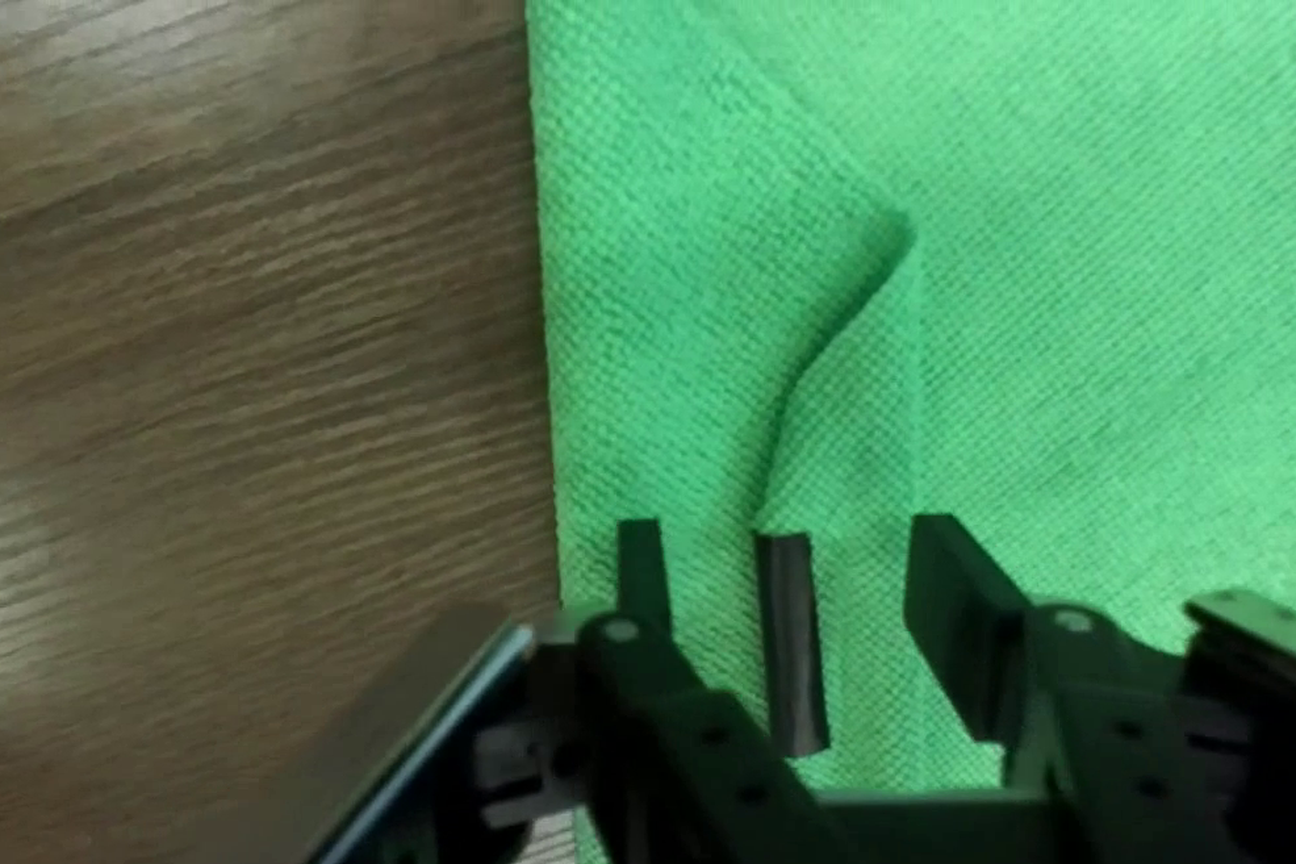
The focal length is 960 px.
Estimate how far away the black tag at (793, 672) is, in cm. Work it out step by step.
Real size ≈ 4.3 cm
Opposite edges: (780, 535), (801, 756)
Apparent size = sqrt((801 - 780)^2 + (756 - 535)^2) = 222 px
Depth = focal length * real size / apparent size = 960 * 4.3 / 222 = 18.6 cm
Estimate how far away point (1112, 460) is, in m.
0.181
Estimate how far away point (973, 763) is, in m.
0.191
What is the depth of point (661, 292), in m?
0.167
